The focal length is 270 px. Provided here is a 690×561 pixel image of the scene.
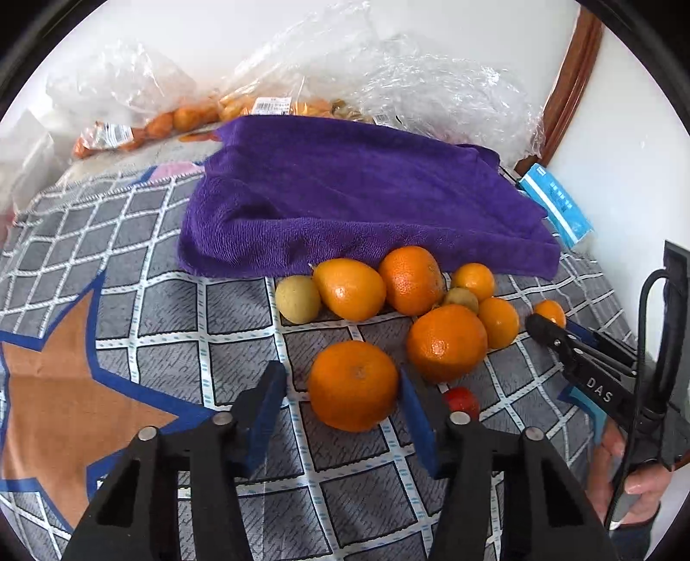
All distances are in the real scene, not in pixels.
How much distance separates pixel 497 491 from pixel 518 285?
0.593 ft

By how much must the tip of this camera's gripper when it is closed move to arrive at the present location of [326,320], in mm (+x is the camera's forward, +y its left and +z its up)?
(15, 8, 24)

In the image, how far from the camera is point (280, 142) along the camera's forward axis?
23.4 cm

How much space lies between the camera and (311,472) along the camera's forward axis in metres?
0.09

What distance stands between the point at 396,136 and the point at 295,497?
36.0cm

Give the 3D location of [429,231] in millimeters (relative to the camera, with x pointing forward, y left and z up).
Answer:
(158, -56, 44)

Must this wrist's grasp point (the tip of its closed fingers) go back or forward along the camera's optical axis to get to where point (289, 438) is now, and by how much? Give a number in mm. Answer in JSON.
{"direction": "back", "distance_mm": 28}

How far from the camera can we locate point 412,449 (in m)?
0.11

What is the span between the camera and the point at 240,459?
61 millimetres

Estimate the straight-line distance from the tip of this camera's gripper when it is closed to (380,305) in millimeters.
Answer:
40

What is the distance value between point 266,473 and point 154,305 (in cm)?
10.4

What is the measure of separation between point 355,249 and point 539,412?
166 millimetres

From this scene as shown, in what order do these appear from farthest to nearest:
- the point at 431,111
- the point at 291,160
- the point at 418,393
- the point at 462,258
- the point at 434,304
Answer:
the point at 431,111 > the point at 291,160 > the point at 462,258 > the point at 434,304 > the point at 418,393

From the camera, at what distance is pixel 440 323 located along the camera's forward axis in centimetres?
11.9

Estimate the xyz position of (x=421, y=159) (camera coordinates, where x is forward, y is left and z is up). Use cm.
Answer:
(30.1, -10.6, 18.4)

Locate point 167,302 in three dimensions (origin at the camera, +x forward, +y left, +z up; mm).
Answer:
(123, 95, -1)

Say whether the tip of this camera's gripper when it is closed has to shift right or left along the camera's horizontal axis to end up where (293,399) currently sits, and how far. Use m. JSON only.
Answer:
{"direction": "left", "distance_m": 0.021}

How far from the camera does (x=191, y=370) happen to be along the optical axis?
0.359 ft

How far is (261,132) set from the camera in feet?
0.73

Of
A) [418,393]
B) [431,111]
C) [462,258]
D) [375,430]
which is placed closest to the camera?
[418,393]

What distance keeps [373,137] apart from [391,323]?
245 mm

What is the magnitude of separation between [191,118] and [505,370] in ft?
1.45

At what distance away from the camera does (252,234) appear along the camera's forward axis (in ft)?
0.41

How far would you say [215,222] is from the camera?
0.12 metres

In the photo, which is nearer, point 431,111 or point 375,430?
point 375,430

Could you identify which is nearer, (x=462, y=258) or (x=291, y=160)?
(x=462, y=258)
